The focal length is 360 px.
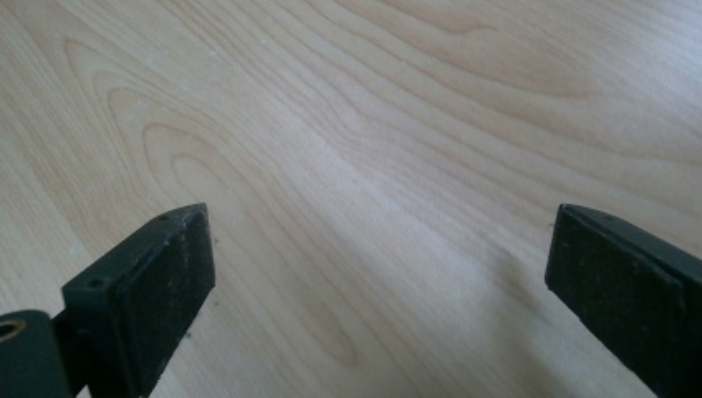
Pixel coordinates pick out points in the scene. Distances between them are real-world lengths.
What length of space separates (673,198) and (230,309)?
150 millimetres

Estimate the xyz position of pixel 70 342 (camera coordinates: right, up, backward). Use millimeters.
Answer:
(-45, -23, -58)

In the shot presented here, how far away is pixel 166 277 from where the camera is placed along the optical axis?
7.2 cm

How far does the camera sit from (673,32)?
0.456 feet

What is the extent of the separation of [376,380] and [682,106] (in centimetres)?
14.2

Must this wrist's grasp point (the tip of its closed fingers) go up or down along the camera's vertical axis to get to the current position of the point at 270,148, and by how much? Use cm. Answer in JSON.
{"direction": "up", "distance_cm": 2.6}

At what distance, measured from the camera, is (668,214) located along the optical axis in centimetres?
11.5

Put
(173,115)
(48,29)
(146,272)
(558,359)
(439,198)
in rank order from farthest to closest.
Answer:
(48,29)
(173,115)
(439,198)
(558,359)
(146,272)

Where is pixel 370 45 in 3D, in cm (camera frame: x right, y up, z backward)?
(0.8, 6.5, -15.3)

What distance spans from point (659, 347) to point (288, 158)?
0.116 metres

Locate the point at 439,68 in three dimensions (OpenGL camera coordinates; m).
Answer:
(0.036, 0.052, -0.145)

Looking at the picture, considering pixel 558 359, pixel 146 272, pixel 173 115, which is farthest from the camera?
pixel 173 115

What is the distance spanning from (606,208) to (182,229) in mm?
128

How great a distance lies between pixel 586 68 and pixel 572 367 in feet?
0.354

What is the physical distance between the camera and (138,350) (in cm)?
6.3

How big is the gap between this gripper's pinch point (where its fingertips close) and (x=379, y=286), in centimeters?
2.2

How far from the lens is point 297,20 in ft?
0.536

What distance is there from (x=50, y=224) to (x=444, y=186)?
152mm

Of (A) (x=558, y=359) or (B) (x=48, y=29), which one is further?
(B) (x=48, y=29)

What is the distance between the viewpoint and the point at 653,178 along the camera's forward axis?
0.393 feet

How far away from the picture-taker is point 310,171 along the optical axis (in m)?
0.135

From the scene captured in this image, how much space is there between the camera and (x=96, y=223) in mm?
138

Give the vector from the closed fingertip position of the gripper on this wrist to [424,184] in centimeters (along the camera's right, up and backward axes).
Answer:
(1.8, 1.1, -1.6)

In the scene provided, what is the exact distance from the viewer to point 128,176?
144 mm

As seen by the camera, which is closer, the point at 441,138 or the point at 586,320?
the point at 586,320

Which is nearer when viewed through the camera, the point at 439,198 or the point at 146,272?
the point at 146,272

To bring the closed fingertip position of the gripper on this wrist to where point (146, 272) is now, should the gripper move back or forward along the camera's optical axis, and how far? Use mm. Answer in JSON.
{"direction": "back", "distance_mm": 47}
